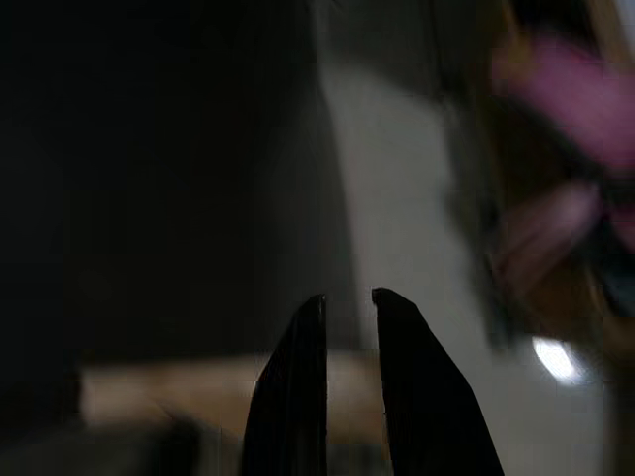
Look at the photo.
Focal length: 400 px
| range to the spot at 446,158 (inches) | 32 |
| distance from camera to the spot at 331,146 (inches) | 35 |
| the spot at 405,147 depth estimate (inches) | 33 |
